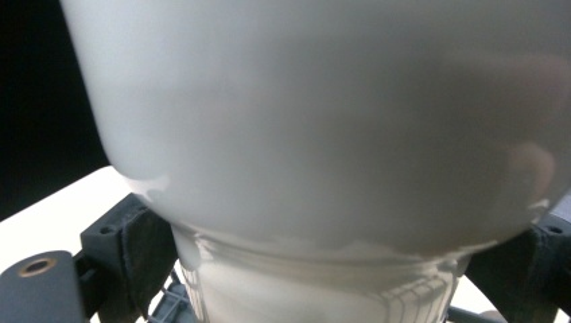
depth of the spot at (163,260)
8.1 centimeters.
What's the range from the camera to the spot at (555,260)?
6.3 centimeters.
Is the spot at (116,284) nearer than 13 centimeters to the camera or not? Answer yes or no.
Yes.
Quick one: how much further out is the spot at (39,217) than the spot at (533,275)?
31.3 centimeters.
The spot at (100,288): less than 3 centimeters from camera? Answer yes or no.
No.
The spot at (123,232) is how far from the camera?
6.5 centimeters.
